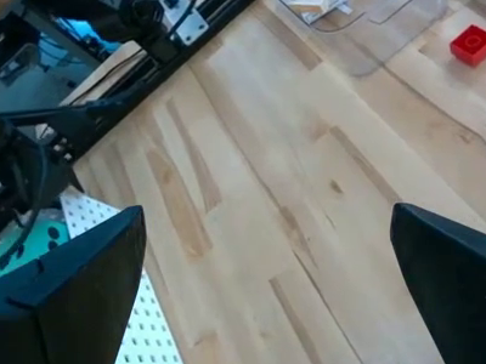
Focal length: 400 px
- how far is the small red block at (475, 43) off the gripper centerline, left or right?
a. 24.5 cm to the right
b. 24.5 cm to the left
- a.
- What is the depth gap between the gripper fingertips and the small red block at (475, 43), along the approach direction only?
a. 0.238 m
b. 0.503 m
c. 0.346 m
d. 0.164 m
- c.
